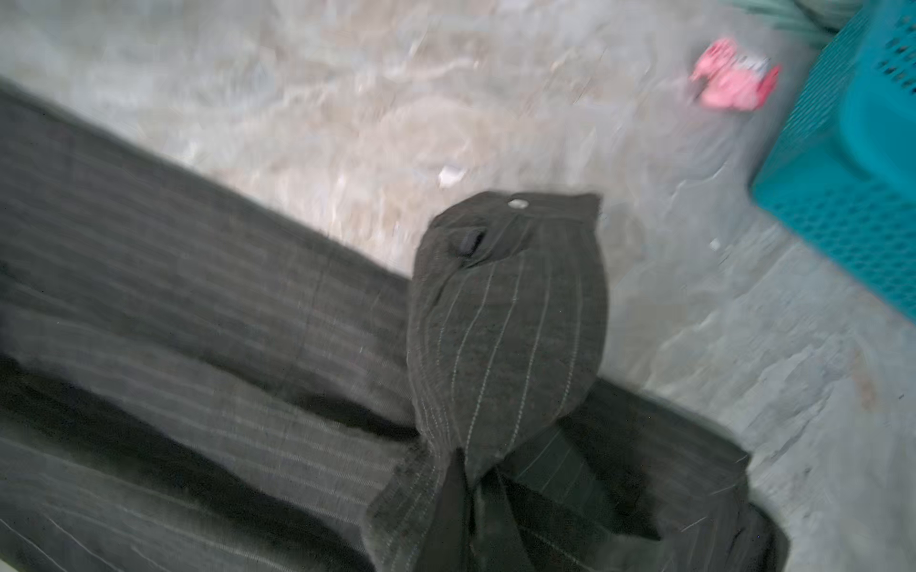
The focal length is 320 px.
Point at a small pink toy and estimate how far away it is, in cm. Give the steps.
Position in the image: (739, 86)
Edges: (697, 61), (766, 99)
Size in the image = √((766 - 697)² + (99 - 61)²) = 79 px
Physical size ≈ 6.6 cm
Distance = focal length · physical size / size in the image = 320 · 6.6 / 79 = 26.7 cm
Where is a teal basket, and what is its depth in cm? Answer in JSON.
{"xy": [835, 181], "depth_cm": 22.6}
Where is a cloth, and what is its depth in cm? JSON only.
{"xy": [262, 406], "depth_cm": 22.7}
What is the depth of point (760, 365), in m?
0.278
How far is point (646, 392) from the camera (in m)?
0.264
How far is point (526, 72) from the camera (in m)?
0.300
